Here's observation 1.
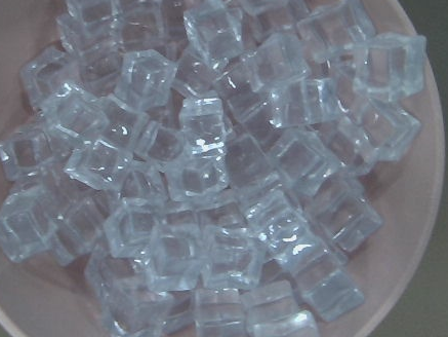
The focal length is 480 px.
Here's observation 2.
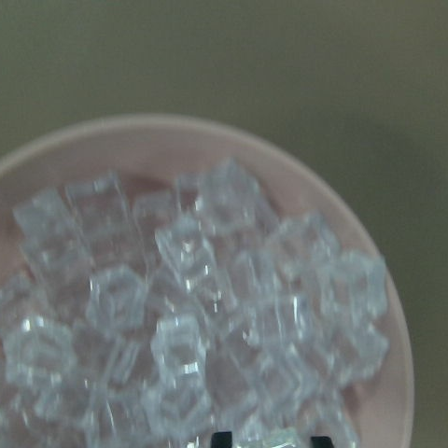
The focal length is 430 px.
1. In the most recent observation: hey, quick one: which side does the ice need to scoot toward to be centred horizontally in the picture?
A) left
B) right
B)
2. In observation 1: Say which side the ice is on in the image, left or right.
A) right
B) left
B)
